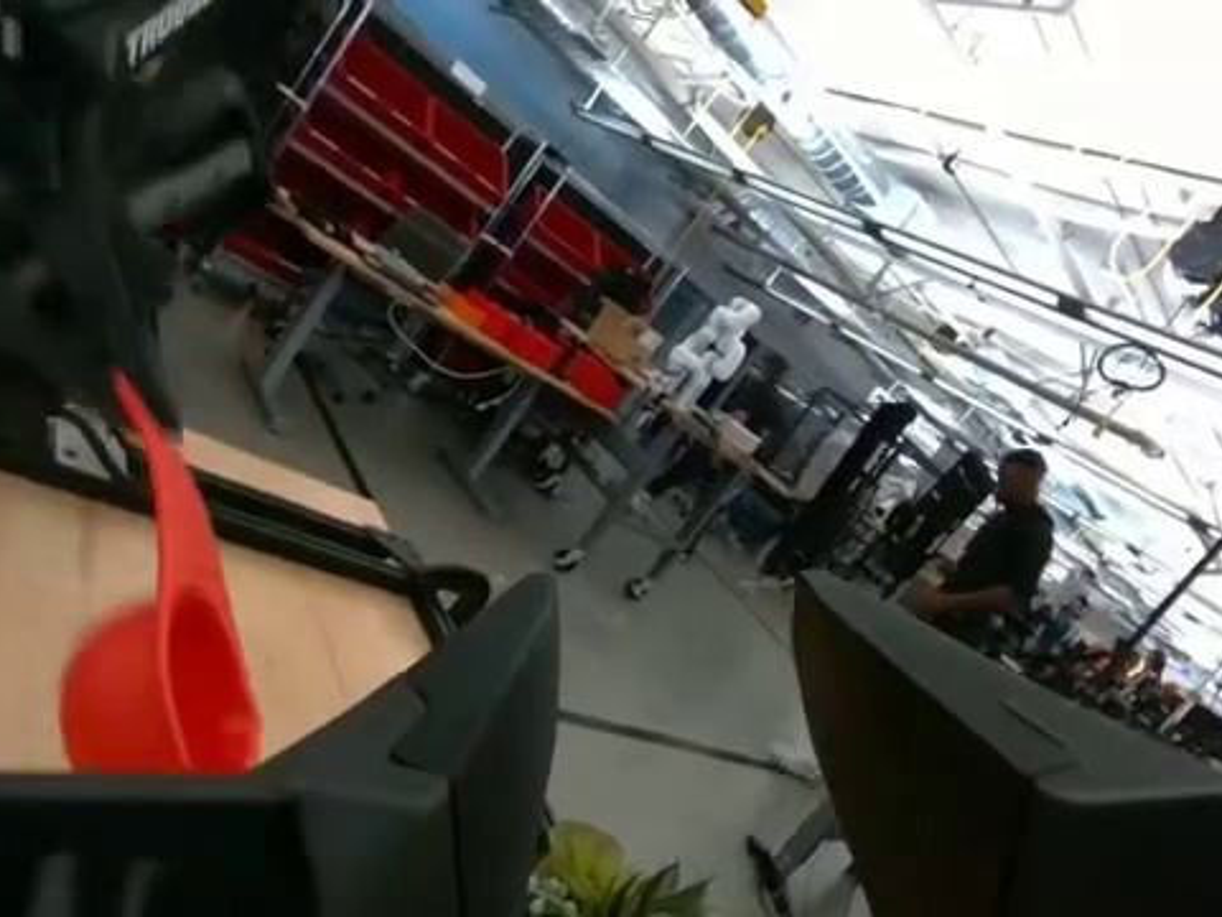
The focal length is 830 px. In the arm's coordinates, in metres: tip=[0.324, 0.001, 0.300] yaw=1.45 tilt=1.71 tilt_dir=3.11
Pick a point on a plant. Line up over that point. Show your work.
Plant: at (576, 880)
Spot straight below the gripper: below the picture
Error right in the picture ≈ 0.131 m
Error up in the picture ≈ 0.295 m
Picture right, in the arm's axes = (cos(yaw), sin(yaw)) = (cos(1.45), sin(1.45)) = (0.121, 0.993)
Picture up, in the arm's axes = (-sin(yaw), cos(yaw)) = (-0.993, 0.121)
Move = error right * picture right + error up * picture up = 0.131 * (0.121, 0.993) + 0.295 * (-0.993, 0.121) = (-0.277, 0.166) m
Goal = tip + move = (0.324, 0.001) + (-0.277, 0.166) = (0.047, 0.167) m
Length of the move = sqrt((-0.277)^2 + 0.166^2) = 0.323 m
Lined up already (within 0.02 m)? 0.323 >= 0.02, so no
